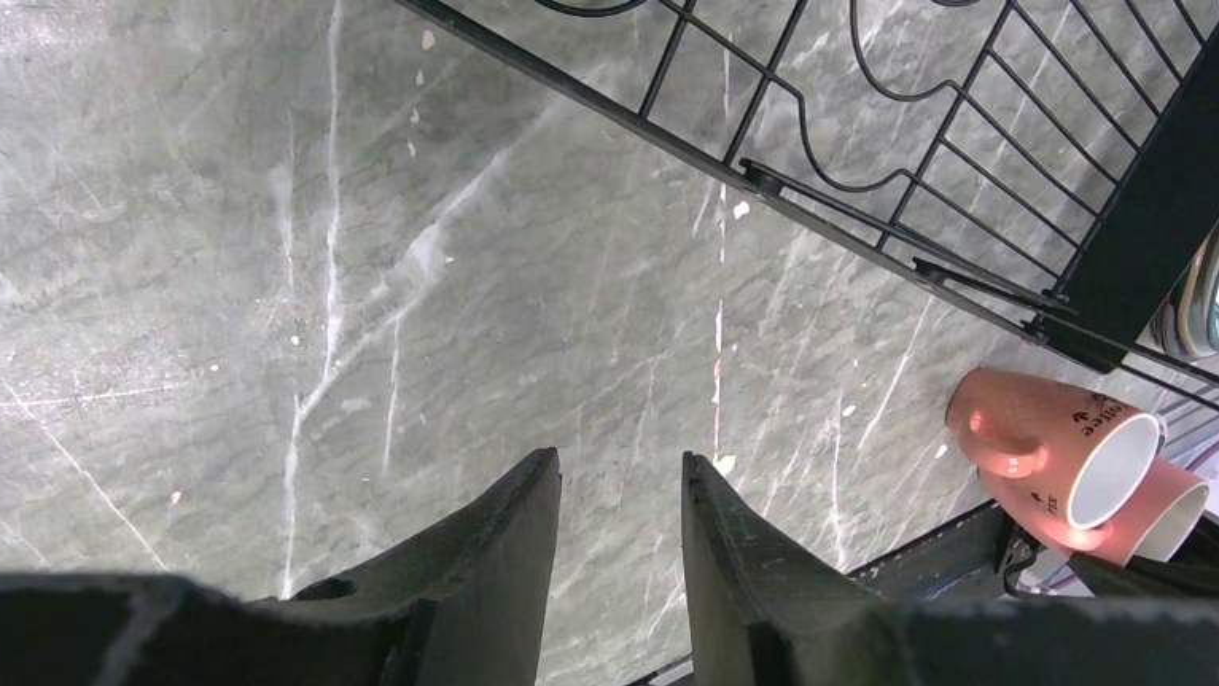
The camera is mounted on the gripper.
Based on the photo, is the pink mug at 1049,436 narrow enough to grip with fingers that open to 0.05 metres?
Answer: no
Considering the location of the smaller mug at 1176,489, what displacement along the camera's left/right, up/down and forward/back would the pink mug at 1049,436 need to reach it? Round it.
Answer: right: 0.08 metres, down: 0.03 metres, forward: 0.02 metres
